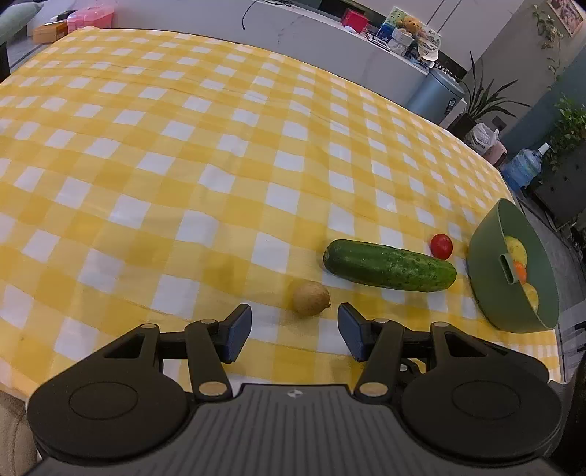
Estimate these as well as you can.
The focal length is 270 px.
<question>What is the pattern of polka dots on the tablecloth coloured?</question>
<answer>It's checked, not dotted: yellow and white.</answer>
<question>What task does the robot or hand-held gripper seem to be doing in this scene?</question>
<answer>It seems to be picking up pieces of produce from the table, perhaps to put them in a container.</answer>
<question>Can you tell if point (323, 244) is more than 20 centimetres away from the camera? Return JSON.</question>
<answer>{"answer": true}</answer>
<question>How far is point (351, 51) from me, looking through this camera (cm)? Return JSON.</question>
<answer>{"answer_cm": 130.0}</answer>
<question>Give the depth of point (381, 263) relative to the camera. Report lengths in cm. Return JSON.</question>
<answer>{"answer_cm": 22.2}</answer>
<question>At what distance from the camera does the small brown fruit at (310, 297) appear (cm)? Return JSON.</question>
<answer>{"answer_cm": 19.9}</answer>
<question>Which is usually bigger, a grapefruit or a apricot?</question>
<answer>A grapefruit.</answer>
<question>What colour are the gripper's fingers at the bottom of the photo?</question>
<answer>The gripper's fingers are black.</answer>
